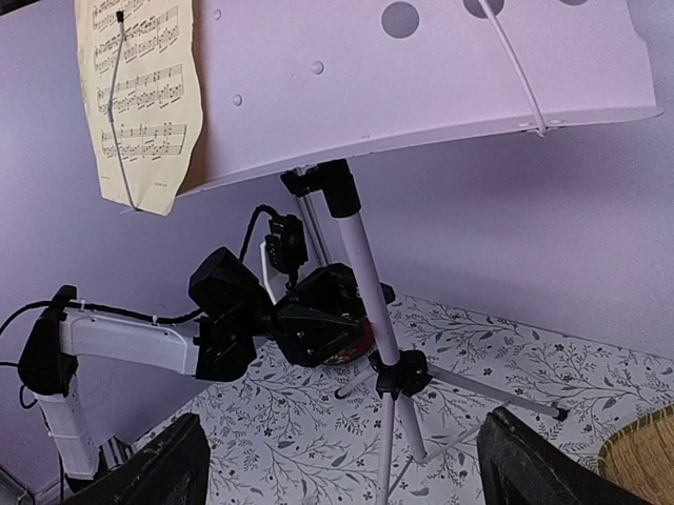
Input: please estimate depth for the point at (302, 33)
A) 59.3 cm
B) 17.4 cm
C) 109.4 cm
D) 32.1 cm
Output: B)
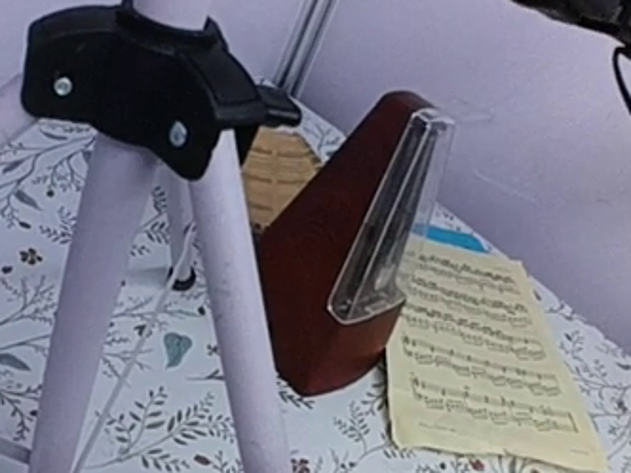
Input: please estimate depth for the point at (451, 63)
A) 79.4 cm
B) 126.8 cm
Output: A)
